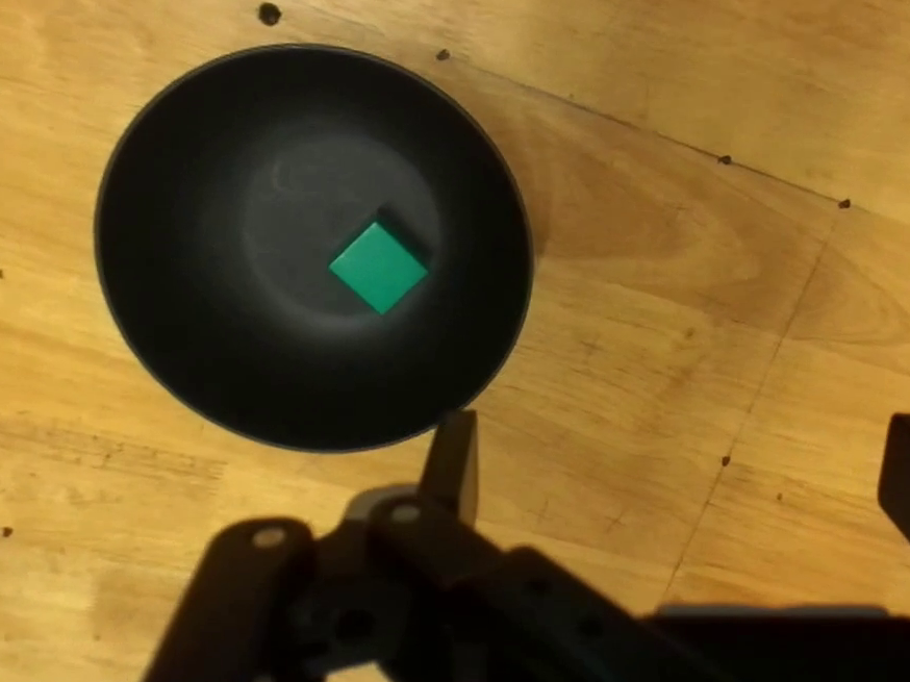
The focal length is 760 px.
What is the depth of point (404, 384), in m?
0.362
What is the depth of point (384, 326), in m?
0.378
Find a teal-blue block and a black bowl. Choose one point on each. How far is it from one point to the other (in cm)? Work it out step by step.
Teal-blue block: at (373, 267), depth ≈ 34.8 cm
Black bowl: at (299, 152), depth ≈ 34.9 cm
Offset across the image ≈ 6.3 cm
Depth offset = 34.9 - 34.8 = 0.1 cm
Distance = √(offset across the image² + depth offset²) = √(6.3² + 0.1²) = 6.3 cm
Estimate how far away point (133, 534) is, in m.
0.418
